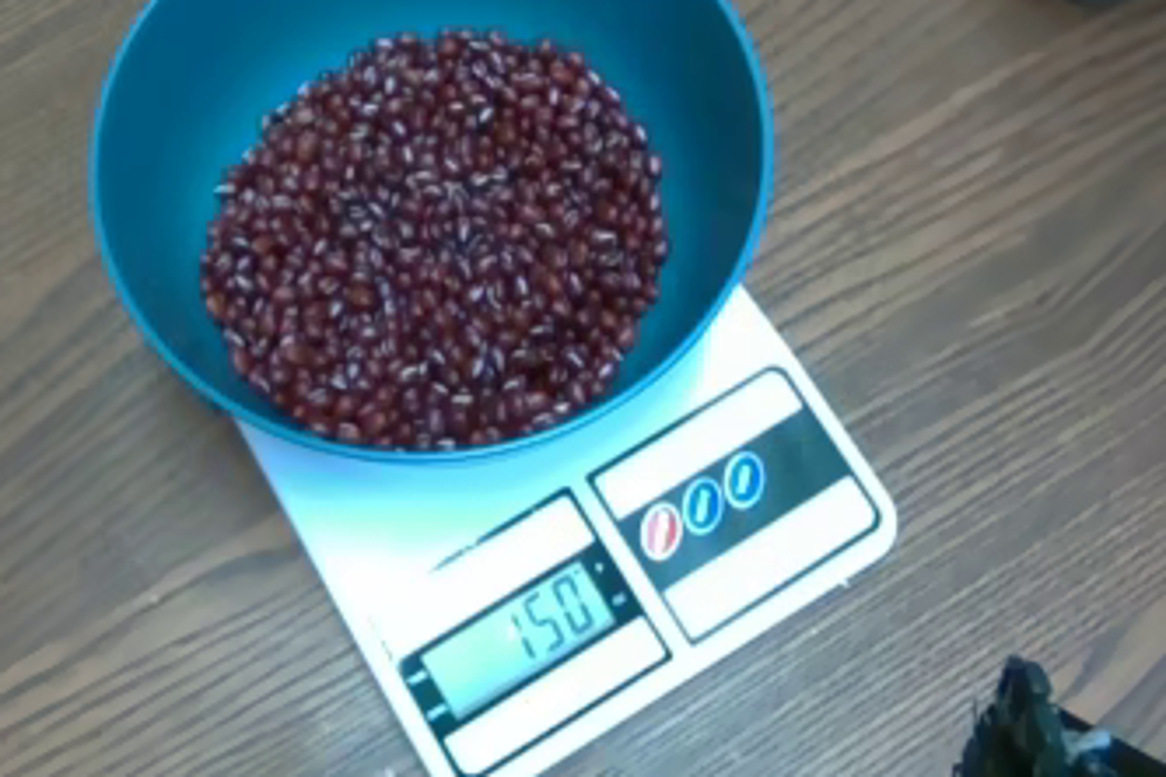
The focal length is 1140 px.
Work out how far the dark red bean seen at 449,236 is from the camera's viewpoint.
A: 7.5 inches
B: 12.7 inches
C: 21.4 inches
B: 12.7 inches
